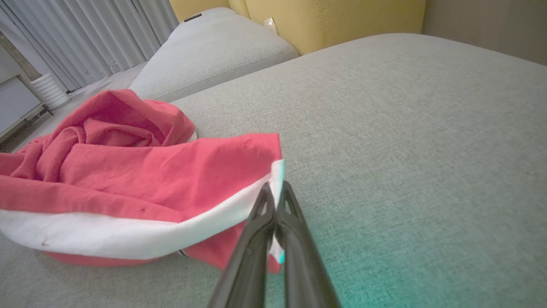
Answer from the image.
How far from the point at (183, 265) is the point at (105, 52)?
[A] 32459 millimetres
[B] 8227 millimetres
[C] 16342 millimetres
[D] 4142 millimetres

D

Distance of the point at (112, 120) from the lens?
[A] 178 millimetres
[B] 86 millimetres

A

Camera distance of the point at (183, 265)?
[A] 132 millimetres
[B] 216 millimetres

A

For this image, determine the depth of the point at (66, 65).
[A] 2922 millimetres
[B] 1677 millimetres

A

If you measured from the camera, would the point at (105, 52) or the point at (236, 141) be closer?
[A] the point at (105, 52)
[B] the point at (236, 141)

B

From this vantage point, how far off is the point at (336, 131)?
[A] 186 millimetres
[B] 886 millimetres
[C] 85 millimetres
[D] 405 millimetres

A

